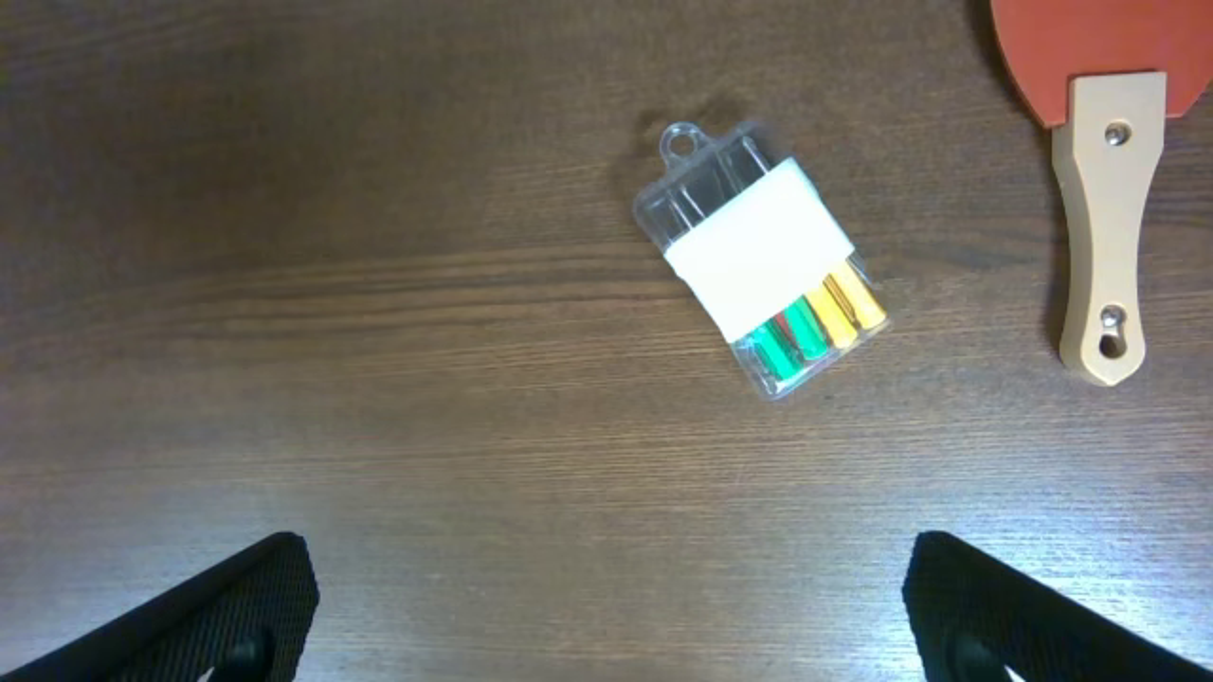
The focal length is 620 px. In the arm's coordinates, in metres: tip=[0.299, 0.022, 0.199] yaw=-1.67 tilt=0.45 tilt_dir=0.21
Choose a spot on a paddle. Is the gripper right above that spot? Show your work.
Paddle: pixel (1098, 228)
Going straight down, the gripper lands at: (666, 409)
Gap right in the picture ≈ 0.182 m
Gap up in the picture ≈ 0.083 m
Picture right, in the arm's axes = (cos(yaw), sin(yaw)) = (cos(-1.67), sin(-1.67)) = (-0.099, -0.995)
Picture up, in the arm's axes = (-sin(yaw), cos(yaw)) = (0.995, -0.099)
Move = gap right × picture right + gap up × picture up = 0.182 × (-0.099, -0.995) + 0.083 × (0.995, -0.099) = (0.065, -0.189) m
New position = tip + move = (0.299, 0.022) + (0.065, -0.189) = (0.364, -0.167) m
Length of the move = √(0.065² + (-0.189)²) = 0.200 m
Lined up (within 0.02 m)? 0.200 ≥ 0.02, so no
